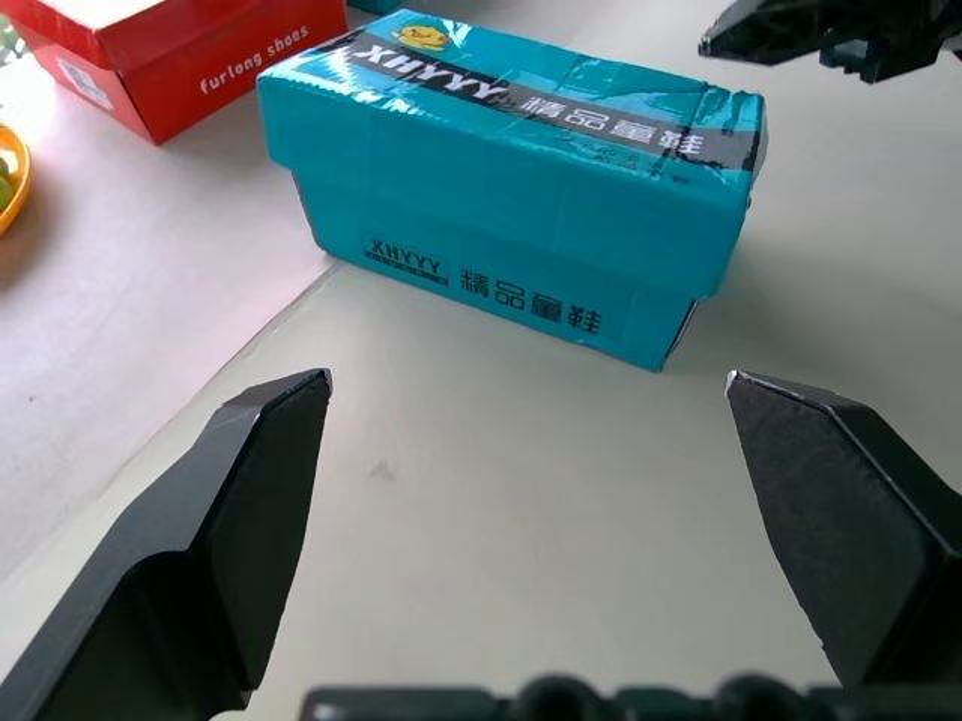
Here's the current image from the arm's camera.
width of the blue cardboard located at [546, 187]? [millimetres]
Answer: 140
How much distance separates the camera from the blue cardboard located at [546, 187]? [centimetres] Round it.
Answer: 25
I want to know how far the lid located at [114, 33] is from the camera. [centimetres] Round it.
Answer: 37
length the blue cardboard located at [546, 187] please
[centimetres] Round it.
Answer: 23
